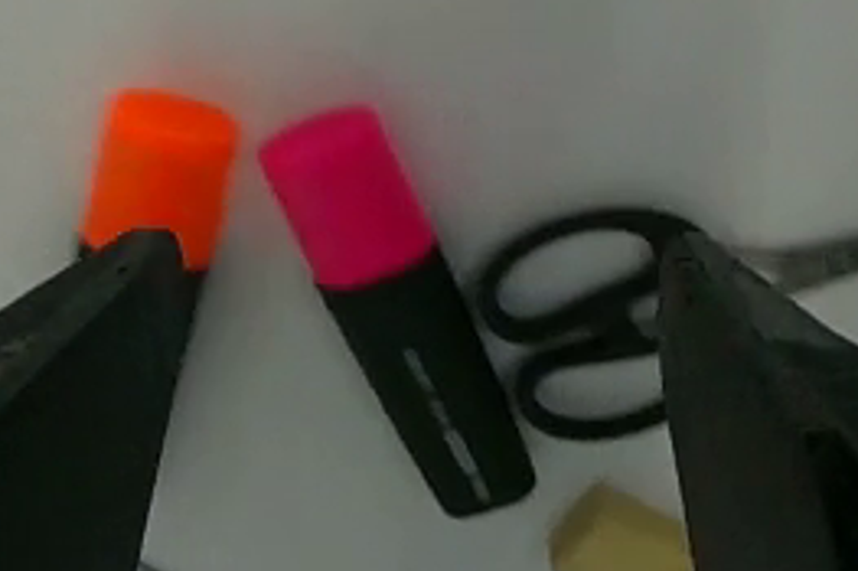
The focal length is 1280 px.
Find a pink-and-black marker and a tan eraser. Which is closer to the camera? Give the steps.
Pink-and-black marker: at (380, 272), depth ≈ 25.9 cm
Tan eraser: at (621, 549), depth ≈ 29.9 cm
Compare the depths: 25.9 < 29.9
Answer: pink-and-black marker
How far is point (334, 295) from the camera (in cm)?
26.3
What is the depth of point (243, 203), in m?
0.268
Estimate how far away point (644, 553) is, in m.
0.300
